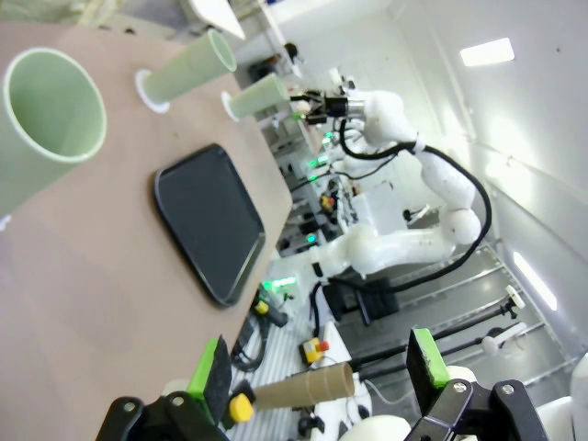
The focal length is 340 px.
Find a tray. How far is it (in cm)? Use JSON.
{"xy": [209, 220], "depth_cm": 61.5}
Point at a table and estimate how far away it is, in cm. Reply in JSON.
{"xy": [83, 256], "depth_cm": 32.3}
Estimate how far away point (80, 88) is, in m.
0.20
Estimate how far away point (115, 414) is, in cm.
7.9
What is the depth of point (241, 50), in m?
3.70
